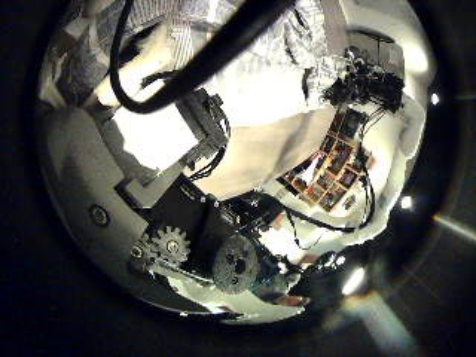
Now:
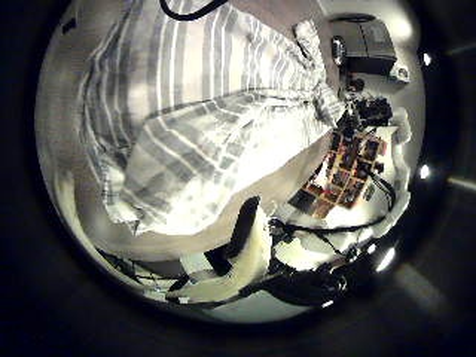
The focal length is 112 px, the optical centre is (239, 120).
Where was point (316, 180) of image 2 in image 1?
[302, 175]
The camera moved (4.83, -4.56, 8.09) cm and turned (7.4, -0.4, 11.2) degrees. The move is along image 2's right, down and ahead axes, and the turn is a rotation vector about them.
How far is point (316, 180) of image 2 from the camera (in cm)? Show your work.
Match in image 1: (302, 175)
Lens distortion: too large to triangulate
Estimated depth ≈ 130.7 cm
